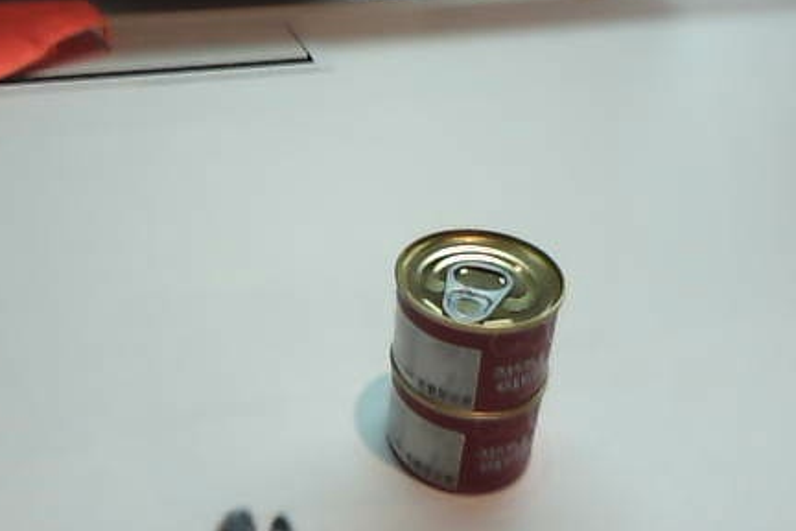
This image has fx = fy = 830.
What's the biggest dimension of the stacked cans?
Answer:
3.5 in
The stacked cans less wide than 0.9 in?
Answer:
no
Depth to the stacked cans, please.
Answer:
9.9 in
